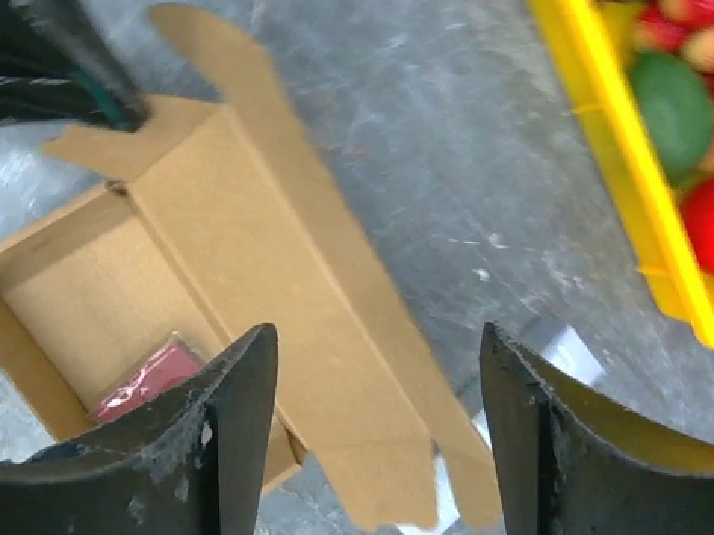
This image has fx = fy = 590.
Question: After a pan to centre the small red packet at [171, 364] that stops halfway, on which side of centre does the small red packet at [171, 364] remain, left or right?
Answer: left

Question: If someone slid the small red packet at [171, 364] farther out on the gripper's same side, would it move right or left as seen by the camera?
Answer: left

